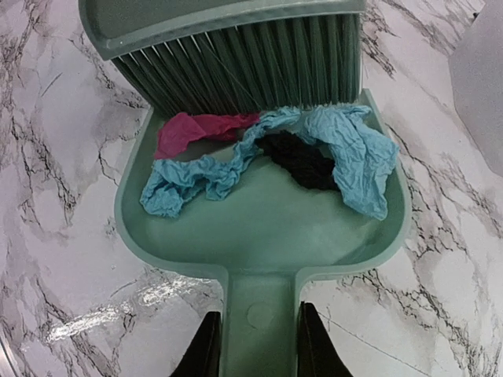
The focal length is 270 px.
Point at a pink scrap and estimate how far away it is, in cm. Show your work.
Location: (184, 129)
Edges: (158, 140), (254, 114)
Size in the image = √((254 - 158)² + (140 - 114)²) = 99 px
Real size ≈ 5.3 cm
Distance from the camera = focal length × real size / size in the image = 270 × 5.3 / 99 = 14.5 cm
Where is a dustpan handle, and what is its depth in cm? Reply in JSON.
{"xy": [259, 331], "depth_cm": 9.0}
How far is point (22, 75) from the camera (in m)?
0.193
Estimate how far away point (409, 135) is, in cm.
17.5
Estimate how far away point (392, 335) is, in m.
0.143
